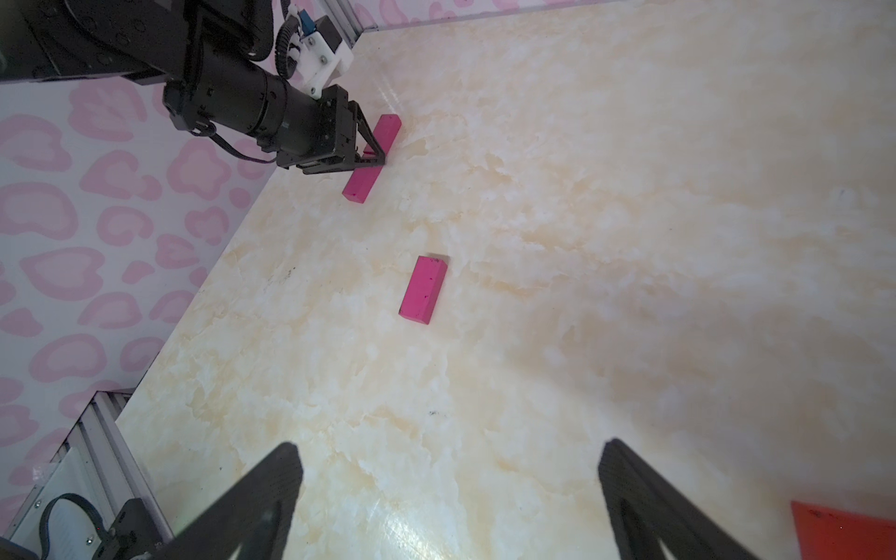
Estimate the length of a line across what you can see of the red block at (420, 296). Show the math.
Actual span ≈ 6.1 cm
Endpoints: (412, 320), (433, 258)
Span in the image = sqrt((433 - 412)^2 + (320 - 258)^2) = 65 px
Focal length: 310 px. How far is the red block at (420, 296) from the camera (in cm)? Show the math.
Distance from the camera = focal length * actual span / span in the image = 310 * 6.1 / 65 = 29.1 cm
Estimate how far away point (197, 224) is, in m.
0.527
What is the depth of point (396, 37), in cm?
53.0
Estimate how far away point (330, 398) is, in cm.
31.8
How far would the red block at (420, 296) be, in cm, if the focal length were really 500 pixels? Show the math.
Distance from the camera = focal length * actual span / span in the image = 500 * 6.1 / 65 = 46.9 cm
